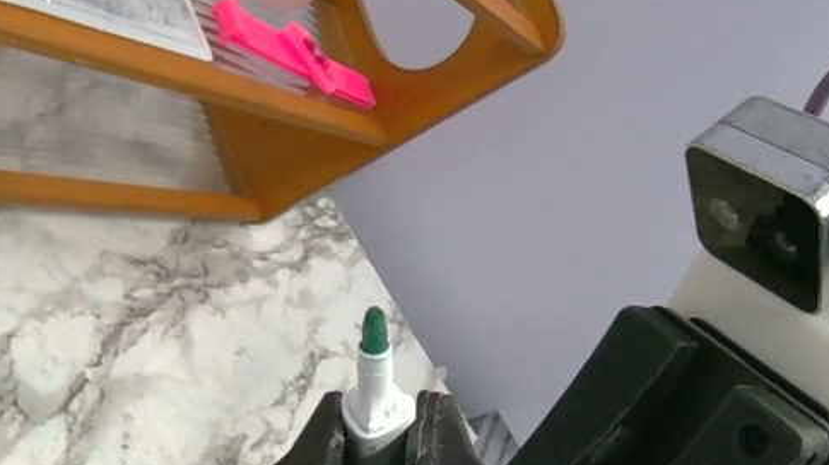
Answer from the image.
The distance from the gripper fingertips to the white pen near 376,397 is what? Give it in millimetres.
30
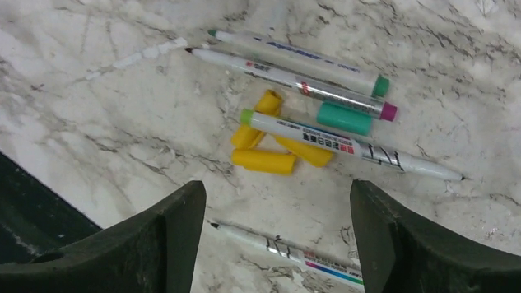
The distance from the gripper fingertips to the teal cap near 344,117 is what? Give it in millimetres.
71
